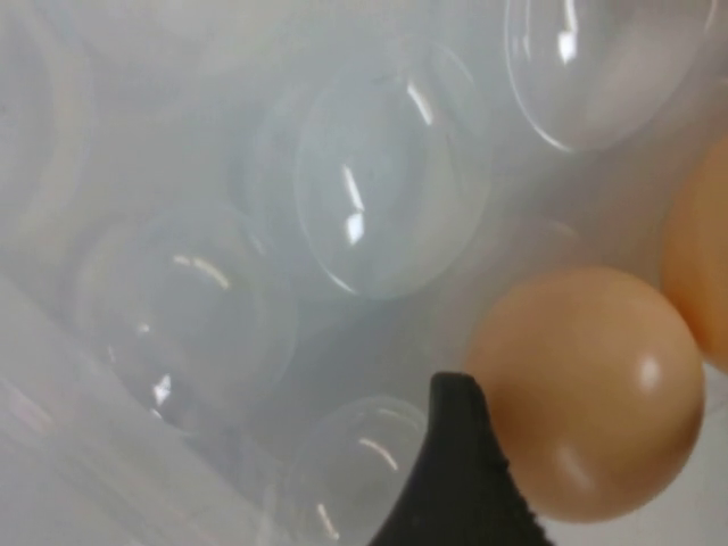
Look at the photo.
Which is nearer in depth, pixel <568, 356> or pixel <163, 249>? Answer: Pixel <568, 356>.
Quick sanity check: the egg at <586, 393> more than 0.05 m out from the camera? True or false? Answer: True.
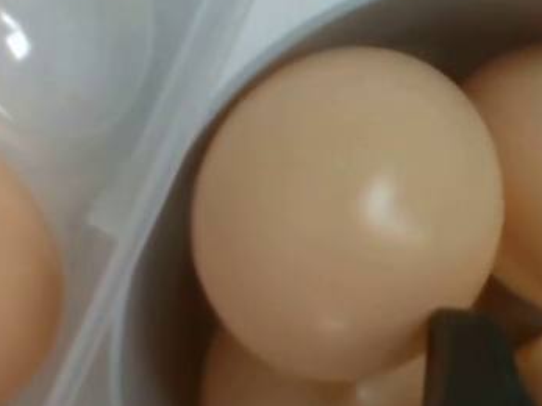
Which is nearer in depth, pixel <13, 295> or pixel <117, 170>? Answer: Pixel <13, 295>.
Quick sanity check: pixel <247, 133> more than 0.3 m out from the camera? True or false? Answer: False.
